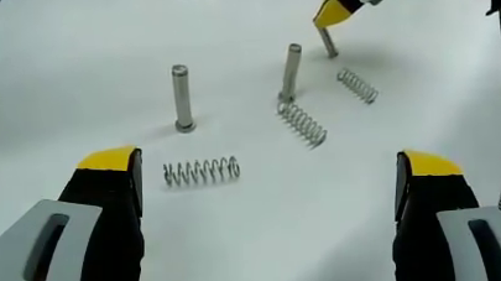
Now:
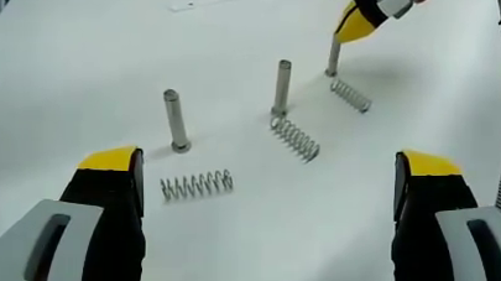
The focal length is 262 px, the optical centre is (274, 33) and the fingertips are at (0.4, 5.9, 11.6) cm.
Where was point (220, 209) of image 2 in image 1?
[223, 198]
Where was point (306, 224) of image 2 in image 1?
[311, 213]
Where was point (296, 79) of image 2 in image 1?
[305, 65]
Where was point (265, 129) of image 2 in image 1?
[272, 114]
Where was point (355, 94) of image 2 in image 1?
[362, 85]
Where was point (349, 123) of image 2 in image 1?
[355, 113]
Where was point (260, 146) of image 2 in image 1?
[266, 131]
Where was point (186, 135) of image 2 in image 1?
[191, 115]
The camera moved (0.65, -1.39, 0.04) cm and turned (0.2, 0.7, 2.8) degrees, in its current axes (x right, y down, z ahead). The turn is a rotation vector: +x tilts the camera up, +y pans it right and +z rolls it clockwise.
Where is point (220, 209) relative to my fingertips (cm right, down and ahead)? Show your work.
Match in image 1: (223, 198)
Lens distortion: too large to triangulate
Estimated depth ≈ 15.0 cm
Right of the camera ≈ -3.8 cm
Down from the camera ≈ 12.3 cm
From the fingertips = (right, down, depth) - fingertips = (-3.8, 12.3, 15.0) - (0.4, 5.9, 11.6) = (-4.2, 6.4, 3.4) cm
Is that point where the fingertips would close? no
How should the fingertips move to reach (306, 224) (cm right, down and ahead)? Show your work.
Match in image 1: (311, 213)
Lens distortion: too large to triangulate
Estimated depth ≈ 14.3 cm
Right of the camera ≈ 2.1 cm
Down from the camera ≈ 13.0 cm
From the fingertips = (right, down, depth) - fingertips = (2.1, 13.0, 14.3) - (0.4, 5.9, 11.6) = (1.7, 7.1, 2.7) cm
Is that point where the fingertips would close? no
